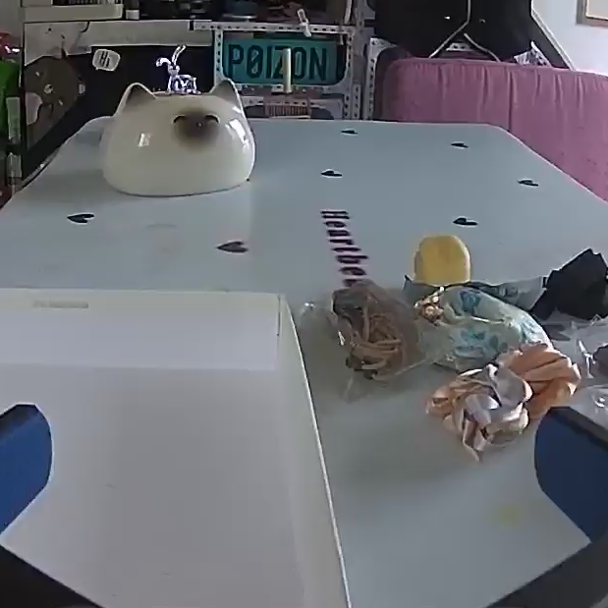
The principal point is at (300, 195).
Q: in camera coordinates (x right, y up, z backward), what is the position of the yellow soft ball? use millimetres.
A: (112, -13, -551)
